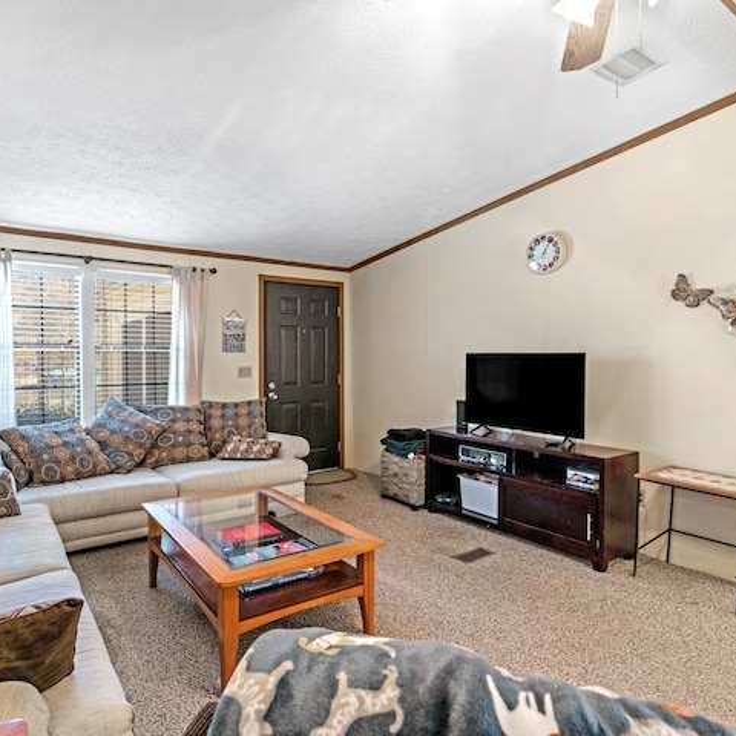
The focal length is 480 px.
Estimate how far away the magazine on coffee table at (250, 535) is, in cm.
249.2
